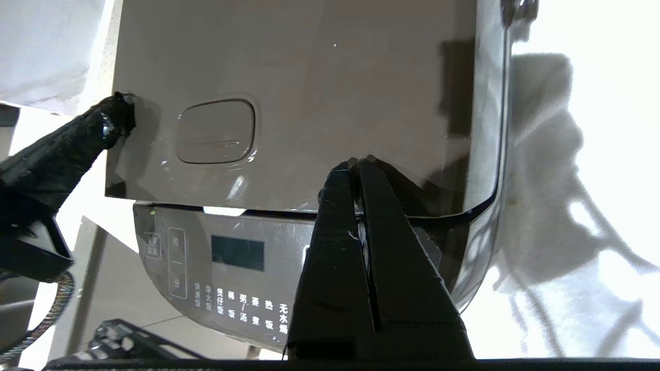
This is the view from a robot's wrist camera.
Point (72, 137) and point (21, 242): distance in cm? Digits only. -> 6.4
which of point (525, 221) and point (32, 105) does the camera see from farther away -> point (32, 105)
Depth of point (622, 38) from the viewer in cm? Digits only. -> 22.5
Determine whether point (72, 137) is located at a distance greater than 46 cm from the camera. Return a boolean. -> False
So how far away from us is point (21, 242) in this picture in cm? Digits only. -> 17.8
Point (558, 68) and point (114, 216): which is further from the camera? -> point (114, 216)
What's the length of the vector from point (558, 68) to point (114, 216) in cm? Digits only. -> 69.9
